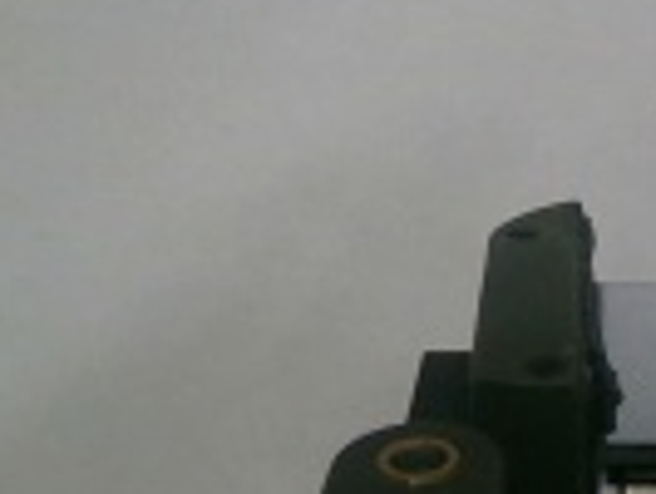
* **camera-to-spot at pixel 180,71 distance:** 0.150 m
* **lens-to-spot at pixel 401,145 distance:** 0.149 m
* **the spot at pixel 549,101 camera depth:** 0.154 m
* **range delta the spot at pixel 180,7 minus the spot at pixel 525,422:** 0.076 m
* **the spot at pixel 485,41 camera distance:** 0.156 m
